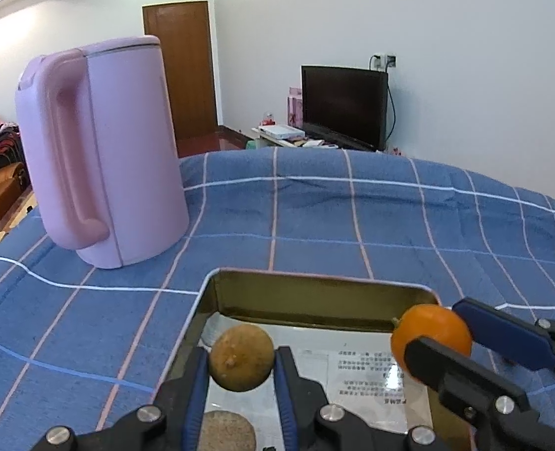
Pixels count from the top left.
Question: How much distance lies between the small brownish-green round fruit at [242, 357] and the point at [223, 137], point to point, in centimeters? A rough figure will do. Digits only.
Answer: 417

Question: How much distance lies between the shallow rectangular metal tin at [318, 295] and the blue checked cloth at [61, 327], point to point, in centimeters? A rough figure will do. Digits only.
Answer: 20

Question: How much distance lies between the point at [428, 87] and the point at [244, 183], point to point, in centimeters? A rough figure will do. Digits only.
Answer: 140

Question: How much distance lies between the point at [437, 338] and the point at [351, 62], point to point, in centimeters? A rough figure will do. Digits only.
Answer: 201

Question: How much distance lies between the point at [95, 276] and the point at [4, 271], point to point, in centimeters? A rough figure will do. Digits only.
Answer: 11

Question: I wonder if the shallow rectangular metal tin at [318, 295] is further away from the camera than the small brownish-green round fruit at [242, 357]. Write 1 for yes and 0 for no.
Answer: 1

